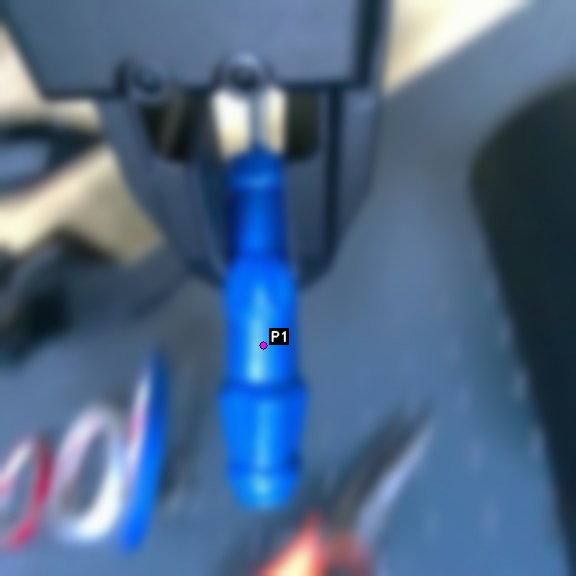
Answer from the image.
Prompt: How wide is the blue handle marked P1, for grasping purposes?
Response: About 17 mm

